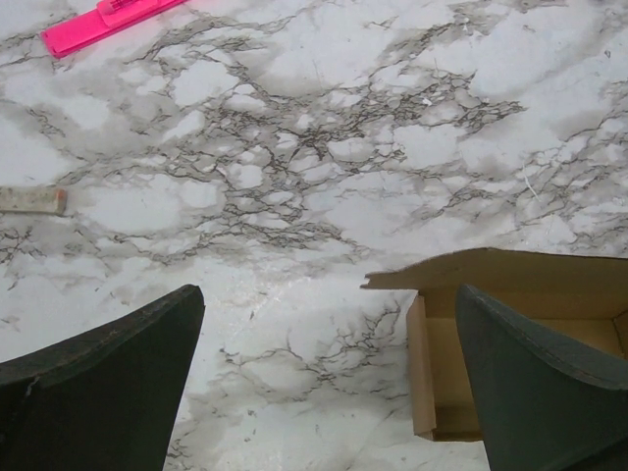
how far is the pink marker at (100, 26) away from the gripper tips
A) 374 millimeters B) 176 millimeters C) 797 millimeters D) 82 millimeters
A) 374 millimeters
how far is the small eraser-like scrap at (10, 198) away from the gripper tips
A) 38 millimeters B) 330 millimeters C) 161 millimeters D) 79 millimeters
B) 330 millimeters
